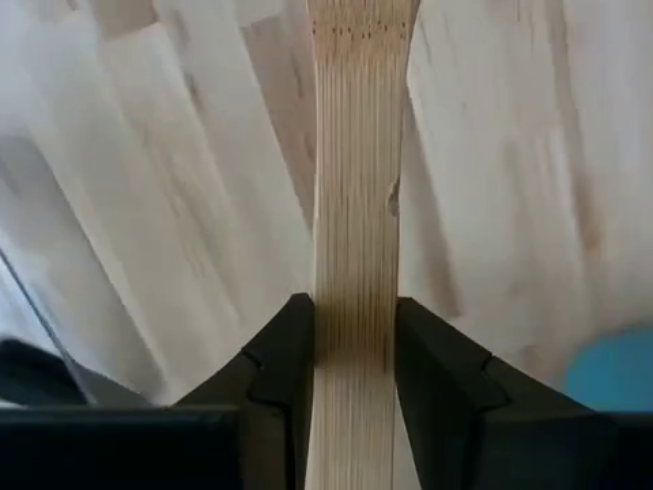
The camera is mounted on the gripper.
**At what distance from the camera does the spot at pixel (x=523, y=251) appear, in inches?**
12.2 inches

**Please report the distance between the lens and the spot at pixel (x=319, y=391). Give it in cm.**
9.4 centimetres

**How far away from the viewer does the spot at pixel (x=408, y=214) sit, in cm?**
30.1 centimetres

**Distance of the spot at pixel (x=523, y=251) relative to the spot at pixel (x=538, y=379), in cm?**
10.8 centimetres

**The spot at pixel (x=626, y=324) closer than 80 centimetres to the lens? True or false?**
true

